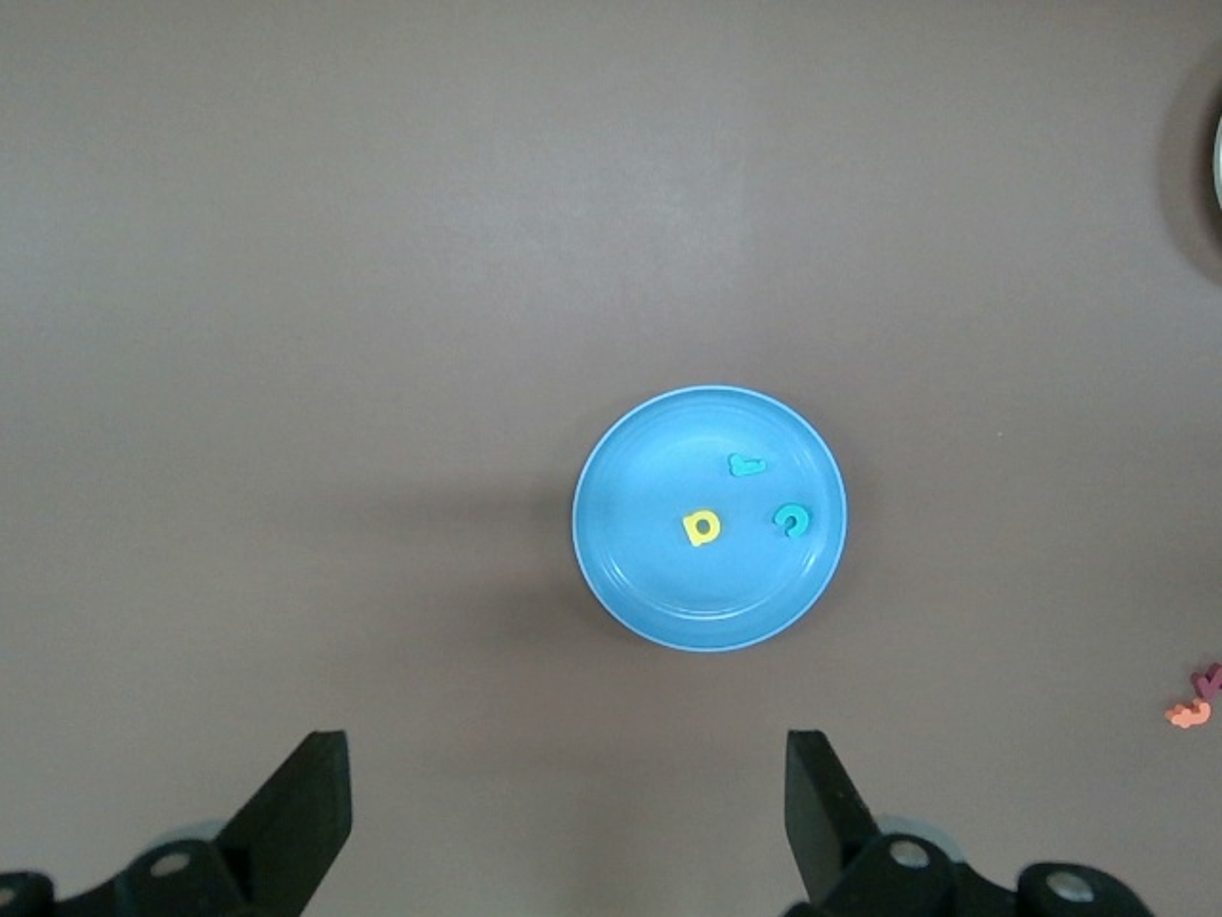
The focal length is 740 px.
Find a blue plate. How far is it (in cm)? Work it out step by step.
Location: (711, 507)
Opposite edges: (573, 518), (846, 518)
Span in the image = 846 - 573 = 273 px
Real span ≈ 19.8 cm
Depth = focal length × real span / span in the image = 740 × 19.8 / 273 = 53.7 cm
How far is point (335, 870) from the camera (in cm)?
60.6
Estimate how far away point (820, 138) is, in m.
0.51
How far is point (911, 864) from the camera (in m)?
0.10
